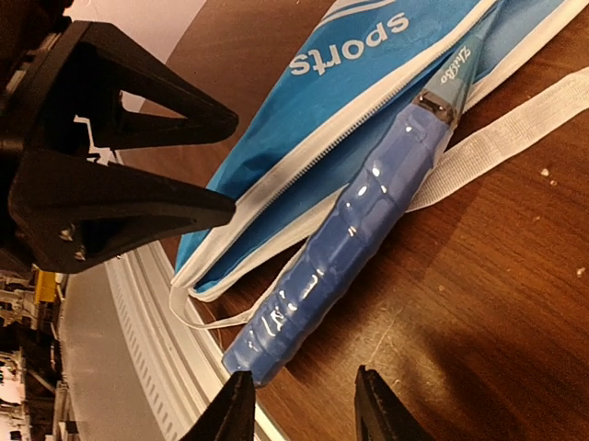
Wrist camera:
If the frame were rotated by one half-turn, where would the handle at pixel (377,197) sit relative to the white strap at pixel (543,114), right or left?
right
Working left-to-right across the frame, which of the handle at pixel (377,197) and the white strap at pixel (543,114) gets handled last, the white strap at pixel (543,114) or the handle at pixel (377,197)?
the white strap
